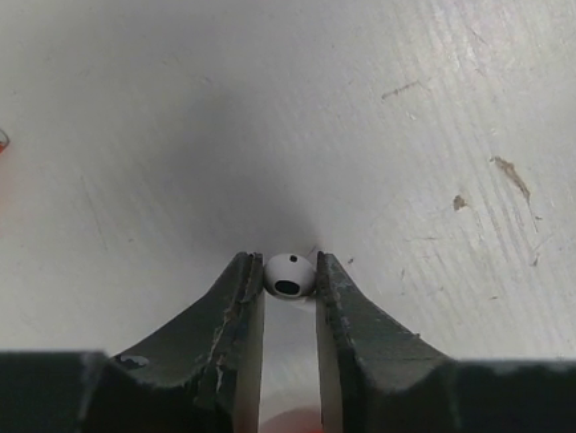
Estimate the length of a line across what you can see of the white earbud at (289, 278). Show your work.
Physical size ≈ 1.3 cm
Endpoints: (289, 254), (289, 299)
Apparent size = 299 - 254 = 45 px
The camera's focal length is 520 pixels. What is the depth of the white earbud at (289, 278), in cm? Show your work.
Depth = focal length * physical size / apparent size = 520 * 1.3 / 45 = 15.0 cm
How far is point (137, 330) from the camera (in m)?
0.16
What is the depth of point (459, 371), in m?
0.03
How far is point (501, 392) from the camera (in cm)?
3.2
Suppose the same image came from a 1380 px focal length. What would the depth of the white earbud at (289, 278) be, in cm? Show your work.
Depth = focal length * physical size / apparent size = 1380 * 1.3 / 45 = 39.9 cm
